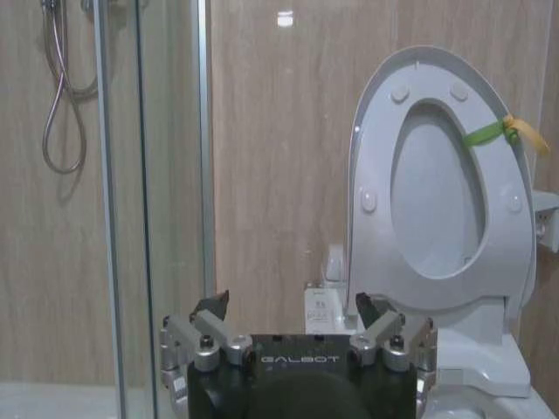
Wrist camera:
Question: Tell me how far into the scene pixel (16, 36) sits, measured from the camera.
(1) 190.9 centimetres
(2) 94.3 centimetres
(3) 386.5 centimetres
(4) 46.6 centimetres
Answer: 2

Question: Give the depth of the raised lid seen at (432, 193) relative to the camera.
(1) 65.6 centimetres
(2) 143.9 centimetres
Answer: 1

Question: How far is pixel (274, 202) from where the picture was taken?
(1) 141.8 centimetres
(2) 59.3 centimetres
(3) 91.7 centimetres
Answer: 3

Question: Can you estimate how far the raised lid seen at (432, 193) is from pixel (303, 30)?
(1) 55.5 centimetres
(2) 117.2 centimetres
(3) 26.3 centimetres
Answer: 1

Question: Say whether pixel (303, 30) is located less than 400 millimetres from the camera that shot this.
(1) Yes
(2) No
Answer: 2

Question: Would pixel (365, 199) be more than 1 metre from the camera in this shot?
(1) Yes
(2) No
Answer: 2

